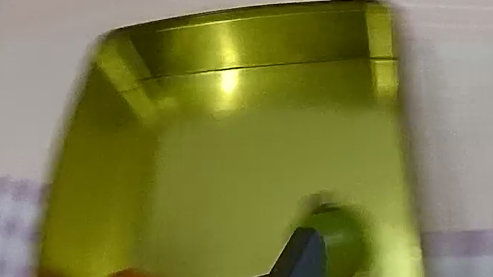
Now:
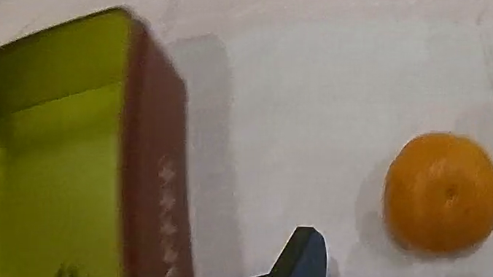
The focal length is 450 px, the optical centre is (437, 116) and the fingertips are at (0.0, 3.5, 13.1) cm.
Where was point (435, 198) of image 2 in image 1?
out of view
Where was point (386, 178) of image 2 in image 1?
out of view
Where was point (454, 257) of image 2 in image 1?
out of view
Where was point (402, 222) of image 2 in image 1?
out of view
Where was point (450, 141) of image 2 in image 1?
out of view
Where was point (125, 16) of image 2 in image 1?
[383, 7]
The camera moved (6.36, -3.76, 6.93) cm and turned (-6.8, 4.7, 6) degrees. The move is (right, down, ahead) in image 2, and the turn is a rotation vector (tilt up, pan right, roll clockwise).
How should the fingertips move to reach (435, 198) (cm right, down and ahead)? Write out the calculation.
In image 1: out of view, so can't triangulate
Depth by eye ~ 13.4 cm
Right of the camera = (x - centre x) * depth / focal length = (435 - 437) * 13.4 / 450 = -0.1 cm
Down from the camera = (y - centre y) * depth / focal length = (198 - 116) * 13.4 / 450 = 2.4 cm
Offset = (right, down, depth) - fingertips = (-0.1, 2.4, 13.4) - (0.0, 3.5, 13.1) = (-0.1, -1.1, 0.3) cm
Would the fingertips close on that exact spot? maybe
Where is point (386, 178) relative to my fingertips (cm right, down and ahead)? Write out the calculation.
In image 1: out of view, so can't triangulate
Depth by eye ~ 14.2 cm
Right of the camera = (x - centre x) * depth / focal length = (386 - 437) * 14.2 / 450 = -1.6 cm
Down from the camera = (y - centre y) * depth / focal length = (178 - 116) * 14.2 / 450 = 2.0 cm
Offset = (right, down, depth) - fingertips = (-1.6, 2.0, 14.2) - (0.0, 3.5, 13.1) = (-1.6, -1.5, 1.1) cm
Would the fingertips close on that exact spot? no
